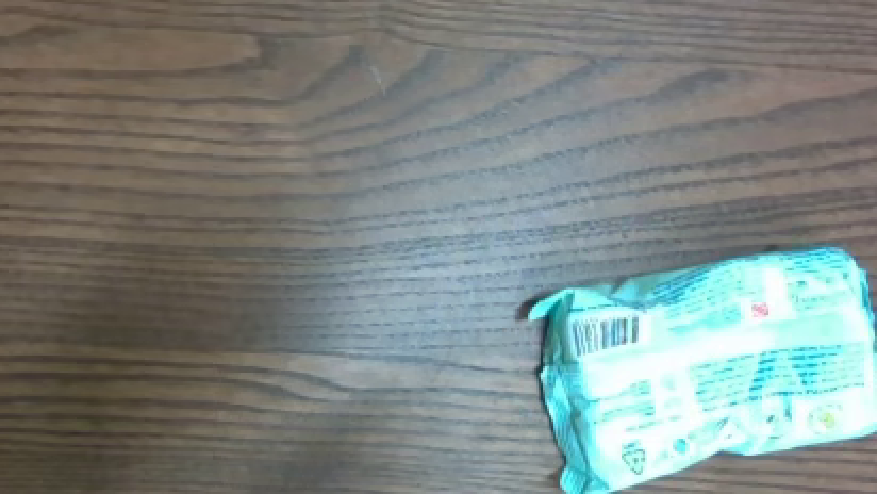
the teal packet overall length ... 120 mm
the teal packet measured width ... 69 mm
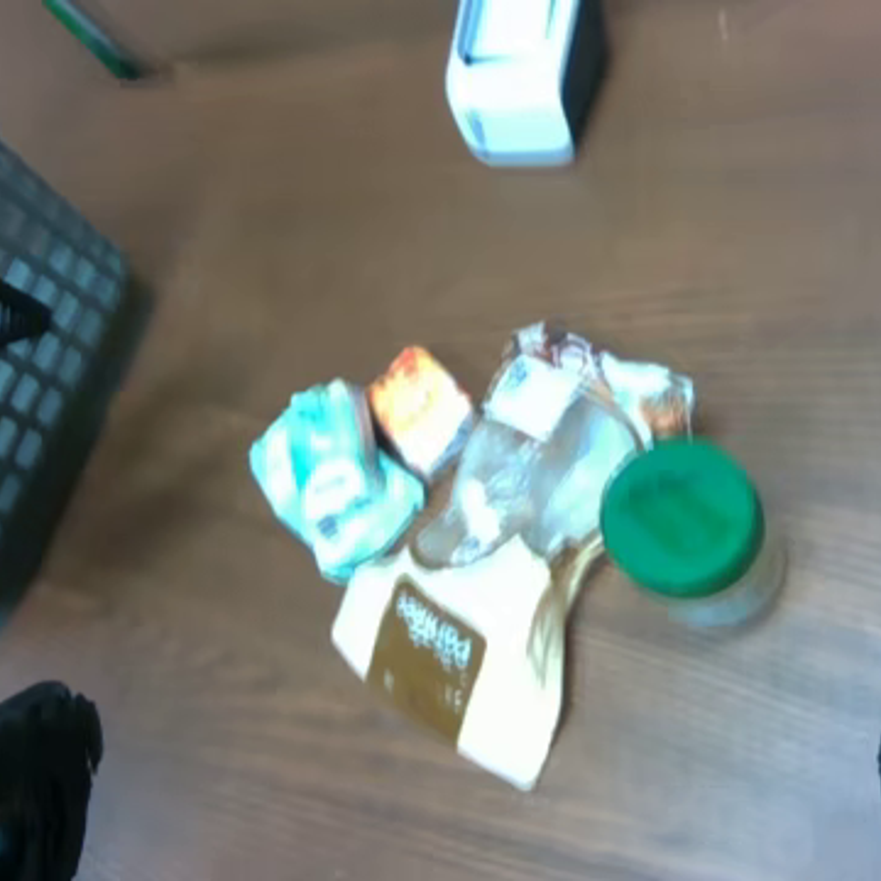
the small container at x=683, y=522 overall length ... 93 mm
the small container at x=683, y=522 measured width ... 61 mm
